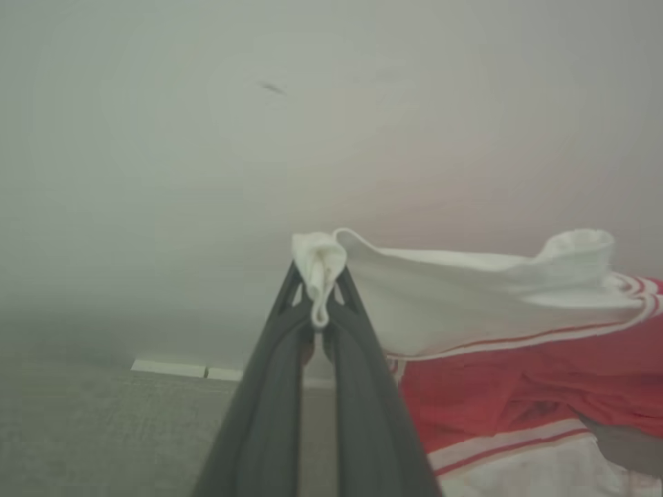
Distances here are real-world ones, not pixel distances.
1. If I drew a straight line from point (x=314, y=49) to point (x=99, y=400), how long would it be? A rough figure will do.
27 cm
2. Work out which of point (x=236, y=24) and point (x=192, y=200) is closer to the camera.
point (x=236, y=24)
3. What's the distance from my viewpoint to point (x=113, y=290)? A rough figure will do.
36 cm
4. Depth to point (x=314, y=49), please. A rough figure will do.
22 cm
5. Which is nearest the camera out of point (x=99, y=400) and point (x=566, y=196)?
point (x=99, y=400)
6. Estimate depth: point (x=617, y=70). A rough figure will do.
22 cm
